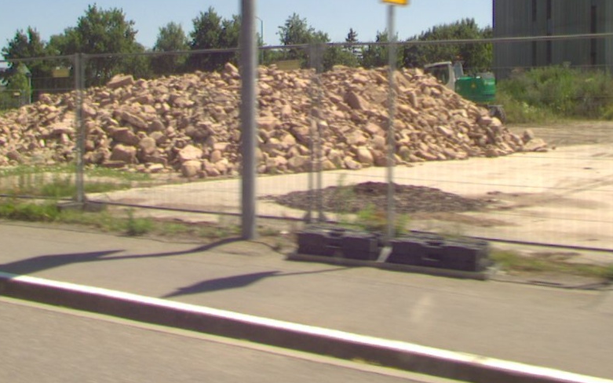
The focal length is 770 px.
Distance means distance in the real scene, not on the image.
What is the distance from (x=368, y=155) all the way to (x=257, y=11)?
921cm

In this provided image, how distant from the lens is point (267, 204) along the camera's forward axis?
36.3 feet

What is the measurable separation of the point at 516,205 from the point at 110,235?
576 cm

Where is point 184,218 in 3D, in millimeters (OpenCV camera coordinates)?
(-1548, 318, 9780)

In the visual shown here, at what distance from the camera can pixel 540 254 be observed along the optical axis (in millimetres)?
7757

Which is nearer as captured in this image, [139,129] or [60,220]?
[60,220]

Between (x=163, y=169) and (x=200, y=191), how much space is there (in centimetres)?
342

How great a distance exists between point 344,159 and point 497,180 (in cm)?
347

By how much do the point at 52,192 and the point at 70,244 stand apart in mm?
3803

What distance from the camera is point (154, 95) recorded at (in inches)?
756

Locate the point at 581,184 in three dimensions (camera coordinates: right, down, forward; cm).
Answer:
(481, -14, 1381)

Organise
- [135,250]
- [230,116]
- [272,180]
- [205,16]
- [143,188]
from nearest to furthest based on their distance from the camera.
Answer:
[135,250]
[143,188]
[272,180]
[230,116]
[205,16]

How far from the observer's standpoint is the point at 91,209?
32.8 ft

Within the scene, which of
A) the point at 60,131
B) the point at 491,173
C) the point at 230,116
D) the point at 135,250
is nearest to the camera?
the point at 135,250

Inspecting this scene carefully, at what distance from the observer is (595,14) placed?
220ft

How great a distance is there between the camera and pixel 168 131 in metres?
16.8

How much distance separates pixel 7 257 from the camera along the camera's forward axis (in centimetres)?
753

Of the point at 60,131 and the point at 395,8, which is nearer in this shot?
the point at 395,8

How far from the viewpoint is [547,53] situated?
7366cm

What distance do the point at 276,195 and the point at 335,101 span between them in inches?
295

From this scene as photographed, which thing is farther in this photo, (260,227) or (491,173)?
(491,173)

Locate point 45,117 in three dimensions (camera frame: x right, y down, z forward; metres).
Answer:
(-7.63, -2.06, 22.06)

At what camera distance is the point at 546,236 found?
8.76m
